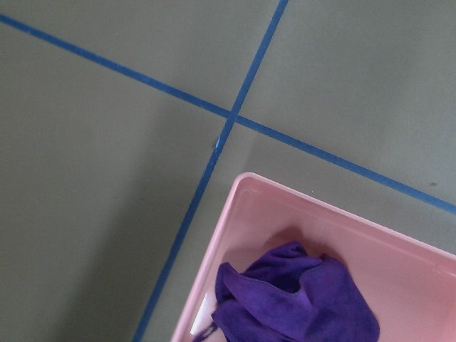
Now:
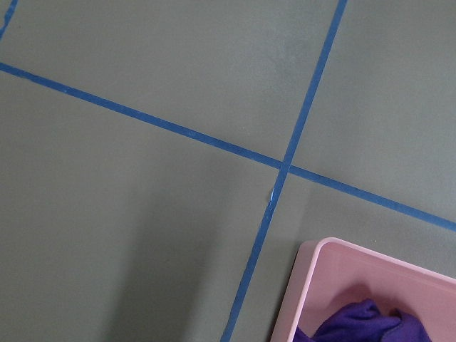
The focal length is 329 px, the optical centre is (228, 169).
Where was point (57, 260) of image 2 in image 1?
[13, 190]
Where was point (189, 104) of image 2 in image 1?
[145, 51]
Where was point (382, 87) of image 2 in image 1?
[333, 45]
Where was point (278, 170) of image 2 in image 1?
[225, 119]
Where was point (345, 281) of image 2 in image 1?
[279, 225]
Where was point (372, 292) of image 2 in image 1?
[304, 238]
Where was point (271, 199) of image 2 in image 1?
[217, 146]
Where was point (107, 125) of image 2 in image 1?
[66, 67]
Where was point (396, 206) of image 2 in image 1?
[335, 160]
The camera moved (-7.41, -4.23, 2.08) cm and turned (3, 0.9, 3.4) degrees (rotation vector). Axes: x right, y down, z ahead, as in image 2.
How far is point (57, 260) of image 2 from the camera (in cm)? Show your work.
Same point in image 1: (13, 190)
Lens distortion: small
Without the rotation = (13, 190) rotated by (-3, -0.9, -3.4) degrees = (6, 221)
Disparity in x = 6 − 57 = -51 px
Pixels from centre = 6 − 228 = -222 px
Depth = (focal length × move right − pixels from centre × move ahead) ÷ disparity = (329 × (-7.41) − (-222) × 2.08) ÷ (-51) = (-2437.89 − (-461.76)) ÷ (-51) = -1976.13 ÷ (-51) = 38.7 cm
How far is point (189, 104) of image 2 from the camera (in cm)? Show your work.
Same point in image 1: (145, 51)
Lens distortion: small
Without the rotation = (145, 51) rotated by (-3, -0.9, -3.4) degrees = (135, 75)
Disparity in x = 135 − 189 = -54 px
Pixels from centre = 135 − 228 = -93 px
Depth = (focal length × move right − pixels from centre × move ahead) ÷ disparity = (329 × (-7.41) − (-93) × 2.08) ÷ (-54) = (-2437.89 − (-193.44)) ÷ (-54) = -2244.45 ÷ (-54) = 41.6 cm
